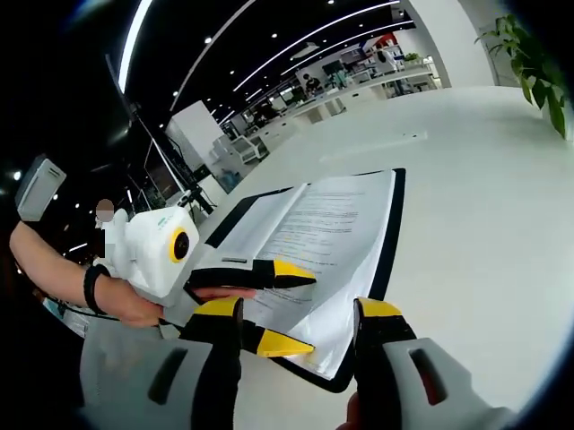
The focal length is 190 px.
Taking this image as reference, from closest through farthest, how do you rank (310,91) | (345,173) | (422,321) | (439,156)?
(422,321), (439,156), (345,173), (310,91)

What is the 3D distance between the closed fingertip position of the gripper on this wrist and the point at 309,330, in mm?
46

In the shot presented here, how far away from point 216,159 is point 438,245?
4567mm

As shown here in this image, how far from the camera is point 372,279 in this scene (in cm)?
16.6

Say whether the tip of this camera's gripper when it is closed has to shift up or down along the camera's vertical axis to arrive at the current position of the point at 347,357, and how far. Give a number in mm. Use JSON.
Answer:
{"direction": "down", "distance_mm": 52}

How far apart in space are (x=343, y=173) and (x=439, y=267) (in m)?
0.275

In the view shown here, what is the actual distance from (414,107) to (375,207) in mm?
526

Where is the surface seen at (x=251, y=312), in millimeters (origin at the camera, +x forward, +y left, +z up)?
(206, 52, -113)

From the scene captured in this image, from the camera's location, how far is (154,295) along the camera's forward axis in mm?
106

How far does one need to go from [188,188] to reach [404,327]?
2.442ft

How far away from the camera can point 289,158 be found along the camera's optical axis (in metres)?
0.676

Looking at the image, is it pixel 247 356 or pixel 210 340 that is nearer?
pixel 210 340

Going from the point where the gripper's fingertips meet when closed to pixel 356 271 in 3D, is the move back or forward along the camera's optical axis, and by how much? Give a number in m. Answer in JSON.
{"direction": "forward", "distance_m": 0.052}

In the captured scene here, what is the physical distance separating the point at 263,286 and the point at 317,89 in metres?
5.823

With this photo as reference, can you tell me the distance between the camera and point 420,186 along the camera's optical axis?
0.729 feet

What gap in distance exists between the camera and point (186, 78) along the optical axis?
2487mm

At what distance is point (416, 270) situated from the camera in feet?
0.485

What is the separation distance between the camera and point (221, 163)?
3.923 m

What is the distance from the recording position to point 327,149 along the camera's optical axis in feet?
1.762

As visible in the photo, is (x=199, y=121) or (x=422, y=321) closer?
(x=422, y=321)

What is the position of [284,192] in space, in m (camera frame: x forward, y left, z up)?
(0.436, 0.022, 0.063)

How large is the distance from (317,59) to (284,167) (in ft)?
18.614

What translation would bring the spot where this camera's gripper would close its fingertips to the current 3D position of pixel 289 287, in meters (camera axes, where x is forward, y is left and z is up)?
(0.075, 0.010, -0.013)

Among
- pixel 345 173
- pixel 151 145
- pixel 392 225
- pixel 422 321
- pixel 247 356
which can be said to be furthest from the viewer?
pixel 151 145

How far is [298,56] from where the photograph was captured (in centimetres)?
414.2

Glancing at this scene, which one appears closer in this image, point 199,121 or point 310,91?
point 199,121

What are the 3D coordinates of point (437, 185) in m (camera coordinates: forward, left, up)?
(0.203, -0.196, 0.046)
